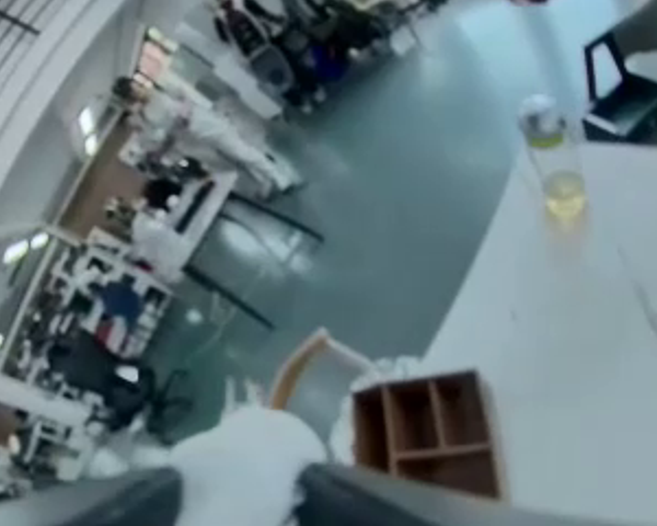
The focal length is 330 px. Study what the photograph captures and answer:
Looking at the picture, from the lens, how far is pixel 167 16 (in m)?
3.535

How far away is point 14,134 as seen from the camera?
2163mm

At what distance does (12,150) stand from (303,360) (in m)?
3.477

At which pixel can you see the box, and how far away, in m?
[428,428], 0.436 m

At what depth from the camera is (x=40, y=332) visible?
270.2 cm

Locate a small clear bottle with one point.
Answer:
[548,172]

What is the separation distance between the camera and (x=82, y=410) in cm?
299.3

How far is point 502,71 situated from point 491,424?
2290 millimetres

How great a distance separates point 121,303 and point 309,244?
87.84 inches

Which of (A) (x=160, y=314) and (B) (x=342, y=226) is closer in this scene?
(B) (x=342, y=226)

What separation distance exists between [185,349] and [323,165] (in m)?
2.060

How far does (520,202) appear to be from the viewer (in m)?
0.552

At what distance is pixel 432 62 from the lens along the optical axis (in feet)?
8.179

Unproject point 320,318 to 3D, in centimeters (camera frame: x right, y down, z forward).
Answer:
(-3.7, 31.7, 188.2)

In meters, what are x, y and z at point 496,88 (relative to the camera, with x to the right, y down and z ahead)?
(1.037, -1.038, 1.912)

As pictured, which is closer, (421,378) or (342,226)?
(421,378)

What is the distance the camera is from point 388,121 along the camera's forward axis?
2.477m

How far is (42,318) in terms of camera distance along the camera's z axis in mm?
2754

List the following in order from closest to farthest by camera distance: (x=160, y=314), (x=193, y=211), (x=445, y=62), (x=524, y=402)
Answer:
(x=524, y=402) < (x=193, y=211) < (x=445, y=62) < (x=160, y=314)
